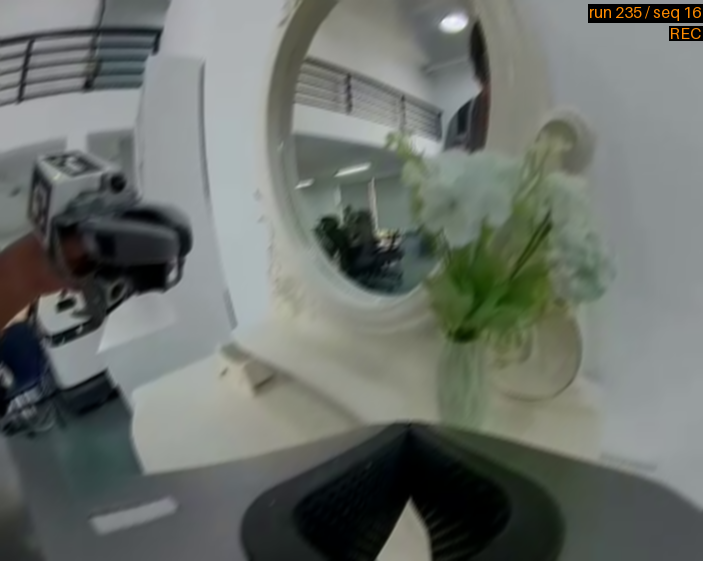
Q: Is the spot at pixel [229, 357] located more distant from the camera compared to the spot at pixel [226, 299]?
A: No
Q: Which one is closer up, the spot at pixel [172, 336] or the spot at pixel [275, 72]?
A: The spot at pixel [275, 72]
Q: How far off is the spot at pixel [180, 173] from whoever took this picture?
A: 40.3 inches
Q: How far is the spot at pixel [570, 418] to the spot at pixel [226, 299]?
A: 50.7 inches
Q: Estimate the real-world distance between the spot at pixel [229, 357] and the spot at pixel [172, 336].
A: 31.5 inches
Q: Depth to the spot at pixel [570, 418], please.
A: 8.5 inches
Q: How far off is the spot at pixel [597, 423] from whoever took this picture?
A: 7.7 inches
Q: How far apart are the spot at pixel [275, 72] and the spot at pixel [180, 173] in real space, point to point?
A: 31.7 inches
